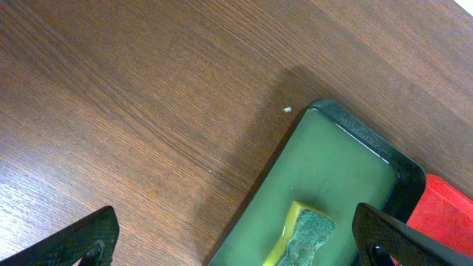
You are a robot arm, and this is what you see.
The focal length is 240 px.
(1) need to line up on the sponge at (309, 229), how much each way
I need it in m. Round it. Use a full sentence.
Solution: To aim the arm at the sponge at (309, 229), jog it 0.09 m to the right and 0.16 m down.
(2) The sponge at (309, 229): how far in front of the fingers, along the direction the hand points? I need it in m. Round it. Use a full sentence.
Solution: Looking down the gripper's axis, the fingertips are behind the sponge at (309, 229) by 0.14 m.
